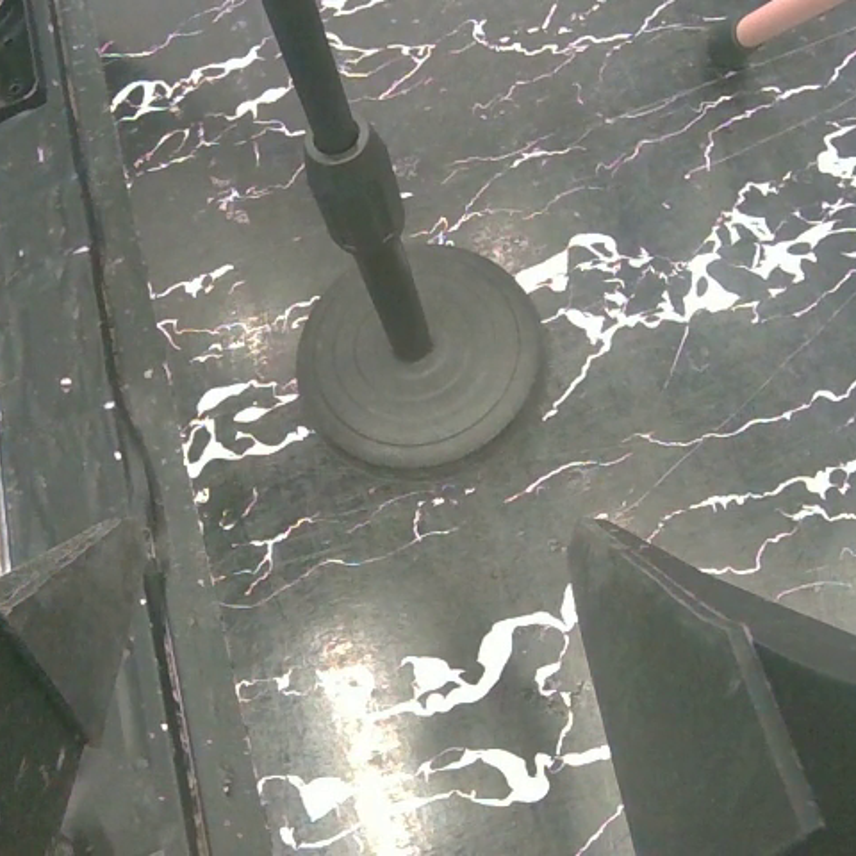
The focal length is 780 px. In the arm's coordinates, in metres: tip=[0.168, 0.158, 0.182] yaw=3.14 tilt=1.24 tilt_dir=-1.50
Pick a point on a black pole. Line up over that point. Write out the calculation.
Black pole: pixel (353, 182)
Where the gripper would land: (443, 634)
Offset right in the picture ≈ -0.005 m
Offset up in the picture ≈ 0.106 m
Picture right, in the arm's axes = (cos(yaw), sin(yaw)) = (cos(3.14), sin(3.14)) = (-1.000, 0.002)
Picture up, in the arm's axes = (-sin(yaw), cos(yaw)) = (-0.002, -1.000)
Move = offset right × picture right + offset up × picture up = -0.005 × (-1.000, 0.002) + 0.106 × (-0.002, -1.000) = (0.005, -0.106) m
Target = tip + move = (0.168, 0.158) + (0.005, -0.106) = (0.173, 0.052) m
Distance to move = √(0.005² + (-0.106)²) = 0.106 m
Already lined up (within 0.02 m)? 0.106 ≥ 0.02, so no
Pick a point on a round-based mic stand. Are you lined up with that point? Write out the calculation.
Round-based mic stand: pixel (421, 366)
Where the gripper would land: (443, 634)
Offset right in the picture ≈ -0.001 m
Offset up in the picture ≈ 0.107 m
Picture right, in the arm's axes = (cos(yaw), sin(yaw)) = (cos(3.14), sin(3.14)) = (-1.000, 0.002)
Picture up, in the arm's axes = (-sin(yaw), cos(yaw)) = (-0.002, -1.000)
Move = offset right × picture right + offset up × picture up = -0.001 × (-1.000, 0.002) + 0.107 × (-0.002, -1.000) = (0.001, -0.107) m
Target = tip + move = (0.168, 0.158) + (0.001, -0.107) = (0.169, 0.051) m
Distance to move = √(0.001² + (-0.107)²) = 0.107 m
Lined up (within 0.02 m)? 0.107 ≥ 0.02, so no
